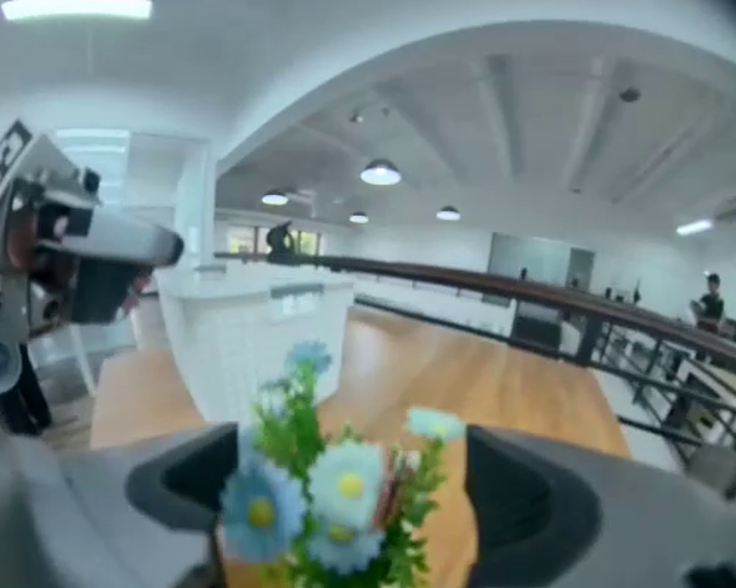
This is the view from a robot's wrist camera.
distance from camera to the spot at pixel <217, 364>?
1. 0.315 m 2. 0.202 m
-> 2.
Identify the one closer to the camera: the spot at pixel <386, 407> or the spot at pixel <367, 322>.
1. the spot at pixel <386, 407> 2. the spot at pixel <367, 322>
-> 1.
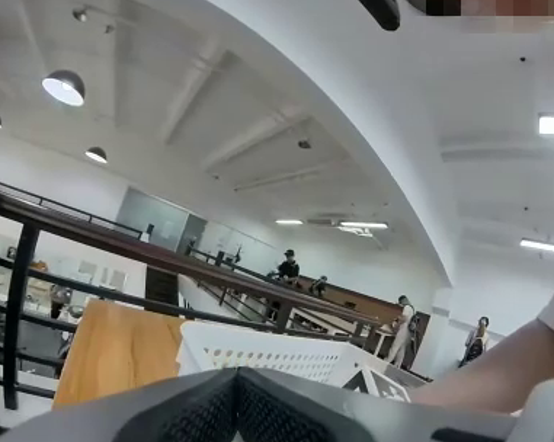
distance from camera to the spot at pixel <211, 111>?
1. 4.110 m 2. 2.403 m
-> 1.
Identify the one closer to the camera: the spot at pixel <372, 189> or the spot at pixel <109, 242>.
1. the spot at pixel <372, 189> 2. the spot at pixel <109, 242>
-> 2.
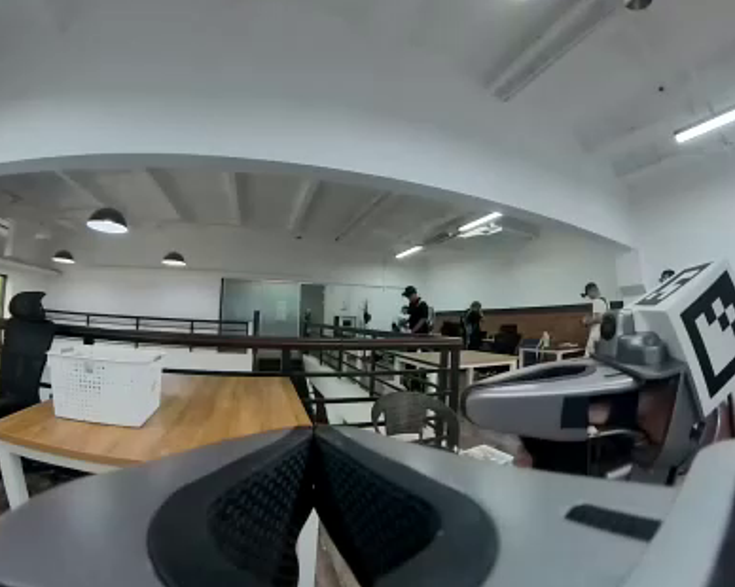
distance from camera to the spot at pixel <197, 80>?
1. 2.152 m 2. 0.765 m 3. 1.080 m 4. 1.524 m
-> 4.
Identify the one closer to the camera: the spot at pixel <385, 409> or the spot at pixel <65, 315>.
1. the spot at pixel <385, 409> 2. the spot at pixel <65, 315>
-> 1.
